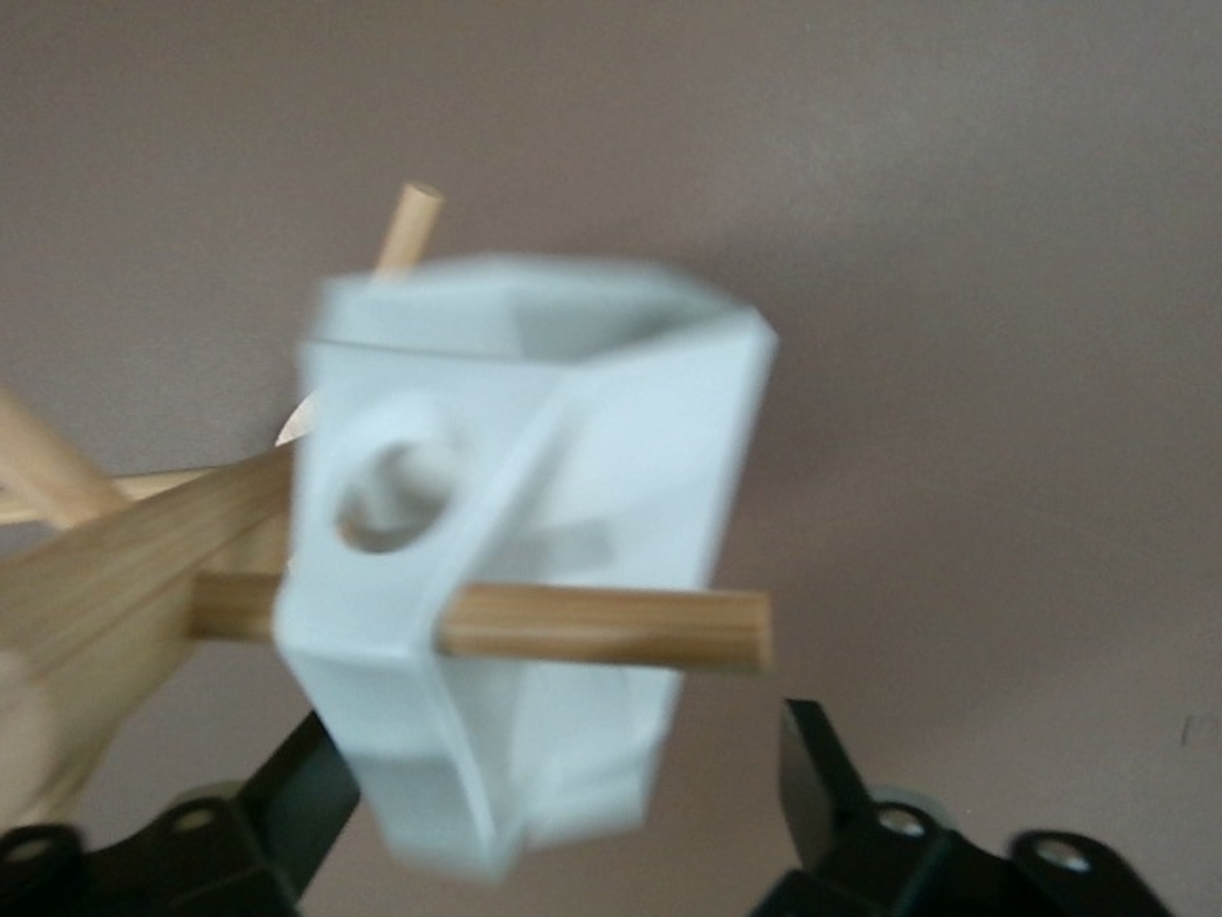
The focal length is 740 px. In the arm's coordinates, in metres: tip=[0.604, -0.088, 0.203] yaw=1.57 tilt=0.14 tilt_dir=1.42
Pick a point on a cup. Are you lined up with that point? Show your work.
Cup: at (564, 742)
Where the gripper would land: (570, 746)
Error right in the image ≈ -0.002 m
Error up in the image ≈ 0.007 m
Image right, in the arm's axes = (cos(yaw), sin(yaw)) = (cos(1.57), sin(1.57)) = (0.001, 1.000)
Image up, in the arm's axes = (-sin(yaw), cos(yaw)) = (-1.000, 0.001)
Move = error right * image right + error up * image up = -0.002 * (0.001, 1.000) + 0.007 * (-1.000, 0.001) = (-0.007, -0.002) m
Target = tip + move = (0.604, -0.088) + (-0.007, -0.002) = (0.597, -0.090) m
Distance to move = sqrt((-0.007)^2 + (-0.002)^2) = 0.007 m
Lined up (within 0.02 m)? 0.007 < 0.02, so yes
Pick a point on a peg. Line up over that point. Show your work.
Peg: at (611, 627)
Where the gripper would land: (570, 746)
Error right in the image ≈ 0.001 m
Error up in the image ≈ 0.049 m
Image right, in the arm's axes = (cos(yaw), sin(yaw)) = (cos(1.57), sin(1.57)) = (0.001, 1.000)
Image up, in the arm's axes = (-sin(yaw), cos(yaw)) = (-1.000, 0.001)
Move = error right * image right + error up * image up = 0.001 * (0.001, 1.000) + 0.049 * (-1.000, 0.001) = (-0.049, 0.001) m
Target = tip + move = (0.604, -0.088) + (-0.049, 0.001) = (0.555, -0.087) m
Distance to move = sqrt((-0.049)^2 + 0.001^2) = 0.049 m
Lined up before the move (within 0.02 m)? 0.049 >= 0.02, so no
